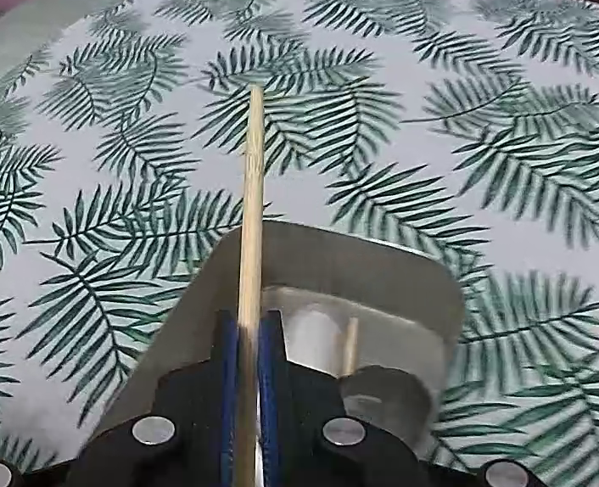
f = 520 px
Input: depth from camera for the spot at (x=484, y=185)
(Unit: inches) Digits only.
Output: 13.2
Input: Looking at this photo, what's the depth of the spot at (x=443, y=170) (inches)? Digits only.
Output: 13.8
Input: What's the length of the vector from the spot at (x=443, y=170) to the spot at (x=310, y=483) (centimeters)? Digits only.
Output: 30.3
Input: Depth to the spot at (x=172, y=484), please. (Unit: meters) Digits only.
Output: 0.073
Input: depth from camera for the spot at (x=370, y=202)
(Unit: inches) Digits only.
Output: 13.2
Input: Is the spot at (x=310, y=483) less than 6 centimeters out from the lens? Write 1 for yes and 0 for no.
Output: 0
